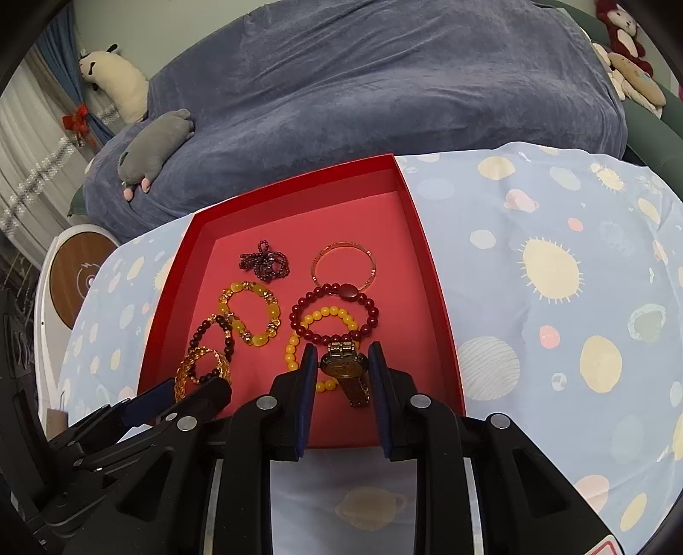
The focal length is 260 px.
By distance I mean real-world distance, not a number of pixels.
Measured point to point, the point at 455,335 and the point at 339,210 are 17.5 cm apart.
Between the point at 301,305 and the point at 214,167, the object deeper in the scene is the point at 214,167.
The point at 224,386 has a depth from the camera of 13.8 cm.
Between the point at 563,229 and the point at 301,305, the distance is 26.1 cm.
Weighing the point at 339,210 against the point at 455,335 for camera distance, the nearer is the point at 455,335.
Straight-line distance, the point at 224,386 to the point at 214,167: 80.4 cm.
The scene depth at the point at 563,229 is 18.7 cm.
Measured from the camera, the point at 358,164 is 24.1 cm away.
